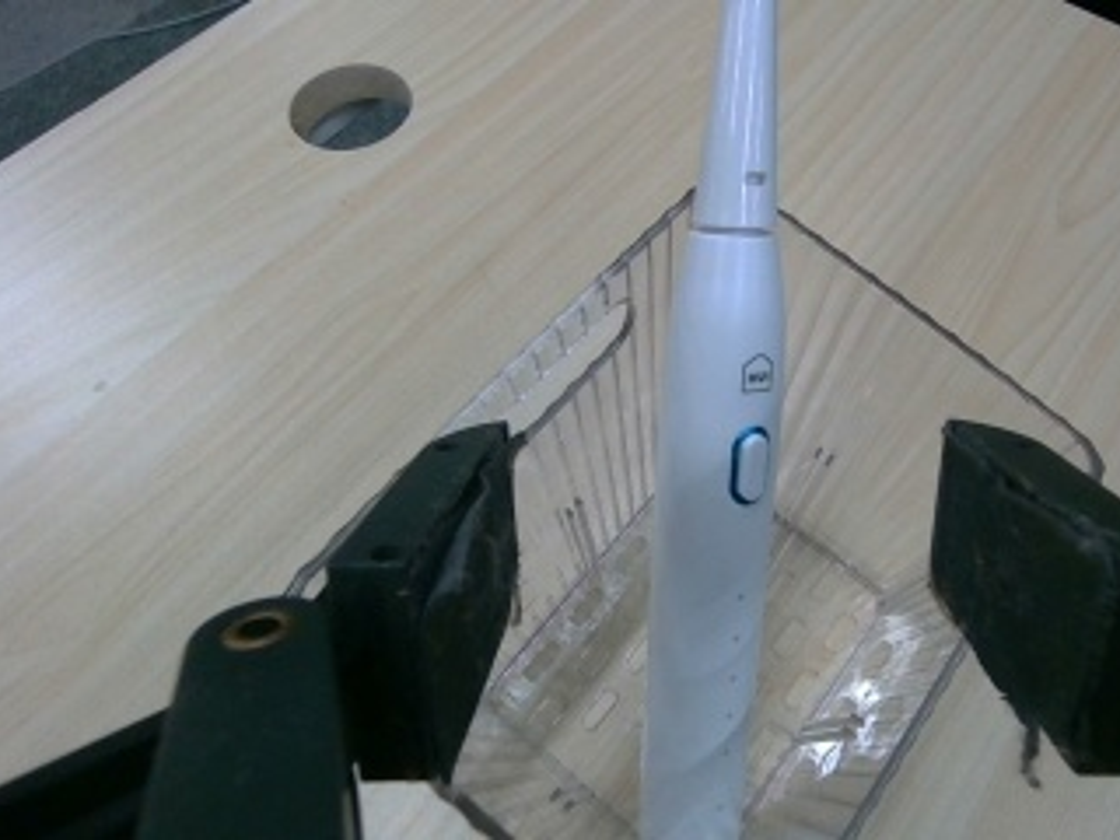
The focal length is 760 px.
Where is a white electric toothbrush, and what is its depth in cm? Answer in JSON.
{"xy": [722, 376], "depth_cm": 13.8}
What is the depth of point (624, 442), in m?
0.185
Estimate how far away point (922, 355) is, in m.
0.144
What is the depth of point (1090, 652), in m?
0.073
